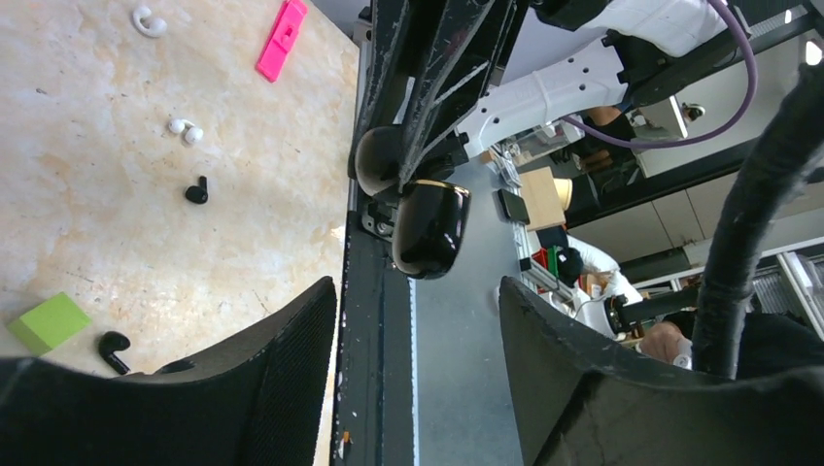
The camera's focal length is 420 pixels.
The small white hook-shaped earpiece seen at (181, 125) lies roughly 330 millimeters from the fingertips.
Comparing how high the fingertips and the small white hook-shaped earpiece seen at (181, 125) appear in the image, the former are lower.
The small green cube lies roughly 239 millimeters from the fingertips.
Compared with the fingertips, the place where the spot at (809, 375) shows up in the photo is lower.
